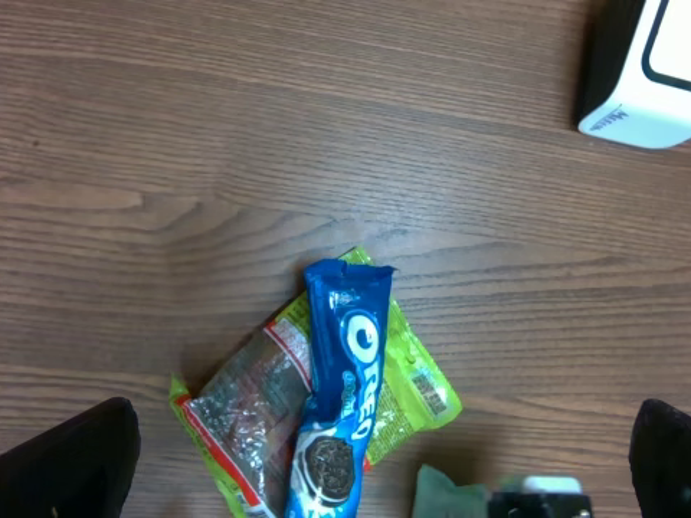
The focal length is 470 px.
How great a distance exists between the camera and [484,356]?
35.6cm

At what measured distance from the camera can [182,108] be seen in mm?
333

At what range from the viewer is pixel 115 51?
329 millimetres

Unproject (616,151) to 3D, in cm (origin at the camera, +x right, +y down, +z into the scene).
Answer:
(22.6, -8.9, 37.2)

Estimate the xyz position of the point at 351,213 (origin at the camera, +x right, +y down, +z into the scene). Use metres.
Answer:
(0.005, -0.033, 0.346)

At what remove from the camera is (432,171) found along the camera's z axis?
1.159 ft

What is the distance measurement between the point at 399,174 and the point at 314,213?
0.230 ft

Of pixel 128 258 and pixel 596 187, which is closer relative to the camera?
pixel 128 258

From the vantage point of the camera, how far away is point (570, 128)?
367 millimetres

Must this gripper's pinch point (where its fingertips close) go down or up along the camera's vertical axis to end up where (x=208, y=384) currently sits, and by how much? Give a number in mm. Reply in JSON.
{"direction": "down", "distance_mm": 48}

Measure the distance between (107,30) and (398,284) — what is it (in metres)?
0.267

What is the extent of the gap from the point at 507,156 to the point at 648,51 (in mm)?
115

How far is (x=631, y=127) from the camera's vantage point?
0.341 metres

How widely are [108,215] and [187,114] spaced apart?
0.286 ft

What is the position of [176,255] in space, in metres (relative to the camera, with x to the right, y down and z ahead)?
(-0.116, -0.002, 0.331)

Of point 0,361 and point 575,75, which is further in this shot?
point 575,75

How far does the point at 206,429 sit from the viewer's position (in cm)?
29.1

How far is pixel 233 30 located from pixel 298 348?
0.750ft

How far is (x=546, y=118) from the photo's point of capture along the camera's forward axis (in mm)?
365

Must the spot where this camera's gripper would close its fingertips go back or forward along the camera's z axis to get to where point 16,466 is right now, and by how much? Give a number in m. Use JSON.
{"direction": "back", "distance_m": 0.025}

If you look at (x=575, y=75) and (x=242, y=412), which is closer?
(x=242, y=412)

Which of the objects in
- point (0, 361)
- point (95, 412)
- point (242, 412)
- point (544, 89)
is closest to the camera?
point (95, 412)

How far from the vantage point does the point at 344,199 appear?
345 mm

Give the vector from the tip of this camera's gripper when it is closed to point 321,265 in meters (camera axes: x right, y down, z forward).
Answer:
(-0.020, -0.030, 0.201)

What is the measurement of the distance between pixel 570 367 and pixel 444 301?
12.1cm

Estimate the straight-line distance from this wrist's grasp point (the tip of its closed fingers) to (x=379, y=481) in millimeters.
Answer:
283

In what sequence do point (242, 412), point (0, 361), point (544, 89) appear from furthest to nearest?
point (544, 89) → point (0, 361) → point (242, 412)
